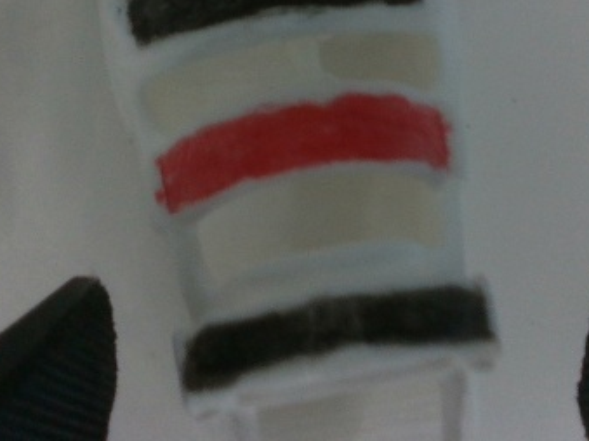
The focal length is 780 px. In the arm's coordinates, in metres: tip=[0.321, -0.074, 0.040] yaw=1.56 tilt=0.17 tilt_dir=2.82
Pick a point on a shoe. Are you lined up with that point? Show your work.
Shoe: at (294, 146)
Where the gripper would land: (344, 344)
Gap right in the image ≈ -0.007 m
Gap up in the image ≈ 0.033 m
Image right, in the arm's axes = (cos(yaw), sin(yaw)) = (cos(1.56), sin(1.56)) = (0.011, 1.000)
Image up, in the arm's axes = (-sin(yaw), cos(yaw)) = (-1.000, 0.011)
Move = gap right * image right + gap up * image up = -0.007 * (0.011, 1.000) + 0.033 * (-1.000, 0.011) = (-0.033, -0.007) m
Goal = tip + move = (0.321, -0.074) + (-0.033, -0.007) = (0.288, -0.081) m
Length of the move = sqrt((-0.033)^2 + (-0.007)^2) = 0.034 m
Lined up (within 0.02 m)? 0.034 >= 0.02, so no
